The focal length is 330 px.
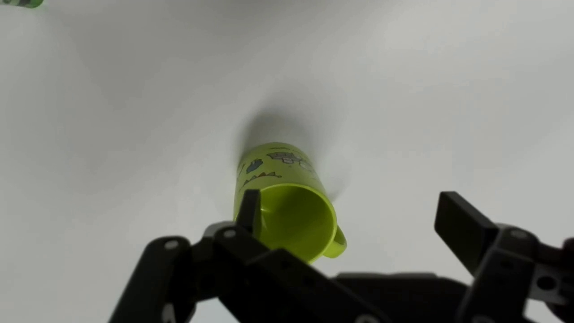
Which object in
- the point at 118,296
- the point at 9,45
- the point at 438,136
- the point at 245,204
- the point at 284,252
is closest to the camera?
the point at 284,252

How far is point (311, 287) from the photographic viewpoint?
8.3 cm

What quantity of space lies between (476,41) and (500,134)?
0.11m

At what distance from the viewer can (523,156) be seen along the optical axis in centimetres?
37.2

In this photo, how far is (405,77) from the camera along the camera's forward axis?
32.0 centimetres

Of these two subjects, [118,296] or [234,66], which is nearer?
[234,66]

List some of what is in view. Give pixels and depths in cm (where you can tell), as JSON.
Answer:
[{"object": "mug", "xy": [278, 168], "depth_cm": 27.1}, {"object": "glue stick", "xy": [27, 2]}]

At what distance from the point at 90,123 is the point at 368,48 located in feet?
0.87

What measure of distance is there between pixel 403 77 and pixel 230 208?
0.728 ft

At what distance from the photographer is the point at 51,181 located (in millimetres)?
322

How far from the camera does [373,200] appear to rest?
0.37m

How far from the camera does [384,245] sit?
40.2 centimetres

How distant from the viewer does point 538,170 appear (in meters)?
0.38

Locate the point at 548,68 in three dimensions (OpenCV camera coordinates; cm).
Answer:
(26.2, -9.5, 33.3)

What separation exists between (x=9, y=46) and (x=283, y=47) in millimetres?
227

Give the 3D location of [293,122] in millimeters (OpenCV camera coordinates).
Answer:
(5, -40, 326)

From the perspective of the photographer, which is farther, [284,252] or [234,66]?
[234,66]

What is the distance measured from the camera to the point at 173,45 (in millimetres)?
286
